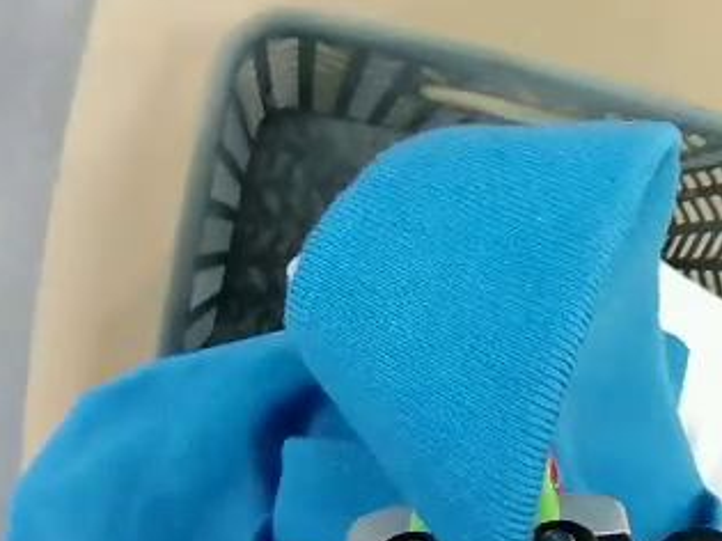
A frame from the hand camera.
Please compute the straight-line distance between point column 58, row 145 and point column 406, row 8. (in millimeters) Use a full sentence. Measured in 3D, the distance from point column 58, row 145 to point column 406, row 8 is 966 millimeters.
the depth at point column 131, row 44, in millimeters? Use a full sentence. From where the picture was taken, point column 131, row 44 is about 359 millimeters away.
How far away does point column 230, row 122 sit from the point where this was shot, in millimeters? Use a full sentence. The distance from the camera to point column 230, row 122 is 263 millimeters.
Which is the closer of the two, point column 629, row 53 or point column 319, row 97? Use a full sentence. Of the two, point column 629, row 53 and point column 319, row 97, the one nearest the camera is point column 319, row 97.
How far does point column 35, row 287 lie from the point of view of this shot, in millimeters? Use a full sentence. The z-distance from the camera to point column 35, row 287 is 1209 millimeters.
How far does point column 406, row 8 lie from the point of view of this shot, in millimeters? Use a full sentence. The z-distance from the camera to point column 406, row 8 is 372 millimeters.
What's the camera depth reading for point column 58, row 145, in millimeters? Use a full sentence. Point column 58, row 145 sits 1204 millimeters from the camera.
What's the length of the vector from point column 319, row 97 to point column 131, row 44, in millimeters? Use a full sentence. Point column 131, row 44 lies at a distance from point column 319, row 97 of about 98 millimeters.
